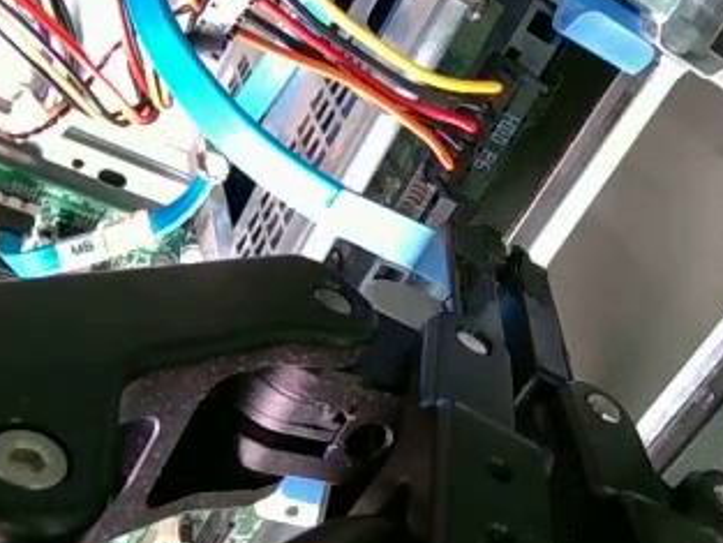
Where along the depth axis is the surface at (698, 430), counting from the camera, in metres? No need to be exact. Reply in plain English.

The surface at (698, 430) appears at a camera distance of 0.19 m.

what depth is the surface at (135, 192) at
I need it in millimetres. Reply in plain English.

From the lens, the surface at (135, 192) is about 314 mm away.

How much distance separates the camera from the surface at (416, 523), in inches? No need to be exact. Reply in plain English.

The camera is separated from the surface at (416, 523) by 3 in.

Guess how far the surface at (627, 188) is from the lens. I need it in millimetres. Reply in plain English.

From where the picture was taken, the surface at (627, 188) is about 258 mm away.

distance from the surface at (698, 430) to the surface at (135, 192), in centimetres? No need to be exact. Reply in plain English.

The surface at (698, 430) and the surface at (135, 192) are 20 cm apart.

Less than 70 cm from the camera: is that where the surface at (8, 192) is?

Yes

